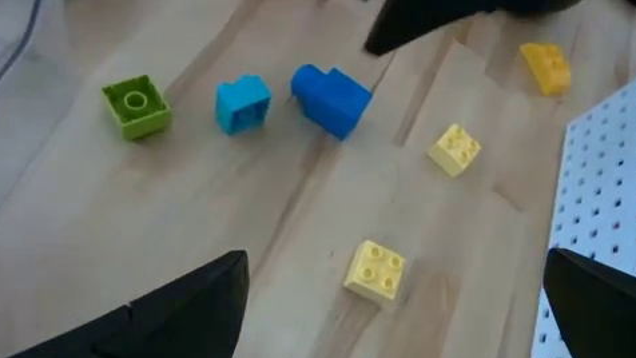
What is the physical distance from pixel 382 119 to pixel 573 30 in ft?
1.049

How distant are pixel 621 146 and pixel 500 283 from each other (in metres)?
0.152

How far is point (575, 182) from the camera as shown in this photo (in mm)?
365

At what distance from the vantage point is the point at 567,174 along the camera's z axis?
0.383 m

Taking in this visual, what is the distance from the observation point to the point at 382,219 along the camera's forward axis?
0.327m

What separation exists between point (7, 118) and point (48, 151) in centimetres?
3.2

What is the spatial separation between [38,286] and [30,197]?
5.4 centimetres

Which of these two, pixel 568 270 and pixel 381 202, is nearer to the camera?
pixel 568 270

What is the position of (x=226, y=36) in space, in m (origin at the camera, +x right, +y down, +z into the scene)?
(-0.072, -0.113, 0.357)

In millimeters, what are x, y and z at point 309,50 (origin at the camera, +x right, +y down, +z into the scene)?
(-6, -110, 375)

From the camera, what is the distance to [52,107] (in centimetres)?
29.6

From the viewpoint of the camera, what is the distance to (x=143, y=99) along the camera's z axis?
0.293 meters

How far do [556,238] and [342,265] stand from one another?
7.59 inches

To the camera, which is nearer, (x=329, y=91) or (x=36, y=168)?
(x=36, y=168)

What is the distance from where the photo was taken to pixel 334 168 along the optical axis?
1.095 ft

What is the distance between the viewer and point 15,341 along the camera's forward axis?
24.0cm

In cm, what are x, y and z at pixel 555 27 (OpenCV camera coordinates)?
(28.3, -18.1, 49.3)

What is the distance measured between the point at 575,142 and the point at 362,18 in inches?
9.31

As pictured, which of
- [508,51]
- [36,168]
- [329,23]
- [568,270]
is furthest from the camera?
[508,51]

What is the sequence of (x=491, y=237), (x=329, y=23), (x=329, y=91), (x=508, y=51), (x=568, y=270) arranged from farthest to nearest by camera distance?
1. (x=508, y=51)
2. (x=329, y=23)
3. (x=491, y=237)
4. (x=329, y=91)
5. (x=568, y=270)

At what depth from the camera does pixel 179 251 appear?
0.280m

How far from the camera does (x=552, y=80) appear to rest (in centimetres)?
43.0

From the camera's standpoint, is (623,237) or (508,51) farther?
(508,51)
